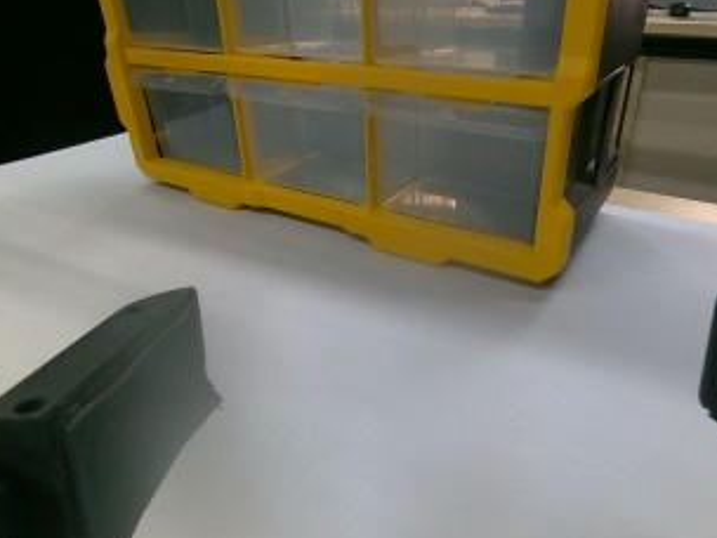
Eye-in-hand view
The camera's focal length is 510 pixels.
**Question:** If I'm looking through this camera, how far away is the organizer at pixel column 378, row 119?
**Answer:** 33.0 cm.

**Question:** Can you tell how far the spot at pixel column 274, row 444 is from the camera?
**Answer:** 21.5 cm.

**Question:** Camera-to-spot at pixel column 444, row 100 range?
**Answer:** 29.1 cm.

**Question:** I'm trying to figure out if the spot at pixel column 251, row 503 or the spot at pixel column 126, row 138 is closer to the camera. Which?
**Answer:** The spot at pixel column 251, row 503.

